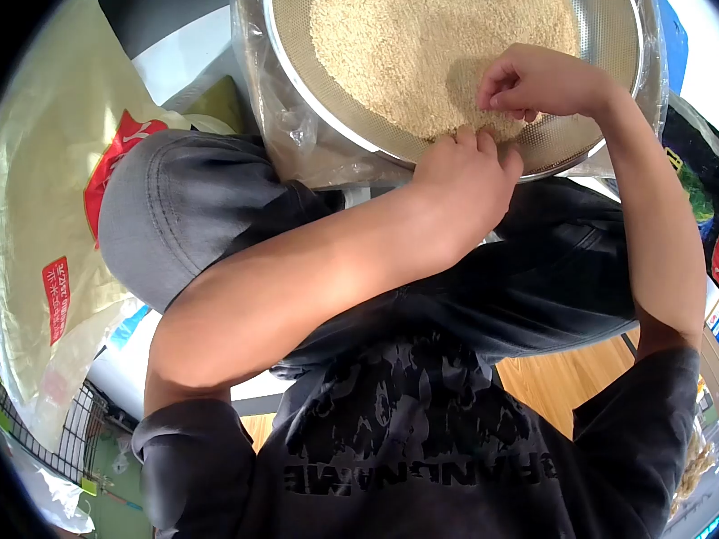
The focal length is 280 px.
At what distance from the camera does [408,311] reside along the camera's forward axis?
343 mm

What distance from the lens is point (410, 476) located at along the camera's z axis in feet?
0.497

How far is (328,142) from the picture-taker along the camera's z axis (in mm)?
279

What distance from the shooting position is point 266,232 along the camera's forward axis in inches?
8.33

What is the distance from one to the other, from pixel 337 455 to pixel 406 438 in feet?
0.203

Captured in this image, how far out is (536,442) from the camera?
0.457 feet

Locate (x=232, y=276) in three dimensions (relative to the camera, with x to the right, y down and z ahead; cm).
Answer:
(-8.0, 0.4, 16.0)

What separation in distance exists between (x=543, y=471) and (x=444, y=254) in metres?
0.172

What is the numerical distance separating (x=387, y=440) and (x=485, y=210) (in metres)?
0.195

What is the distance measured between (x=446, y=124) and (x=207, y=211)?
0.823ft

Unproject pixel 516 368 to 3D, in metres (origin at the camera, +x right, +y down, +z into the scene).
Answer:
(0.537, 0.349, 0.797)

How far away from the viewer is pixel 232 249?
0.188m

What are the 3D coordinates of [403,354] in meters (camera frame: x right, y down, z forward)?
(0.039, 0.079, 0.243)

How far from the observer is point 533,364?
30.55 inches

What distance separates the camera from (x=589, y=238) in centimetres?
21.0

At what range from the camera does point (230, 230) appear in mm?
184
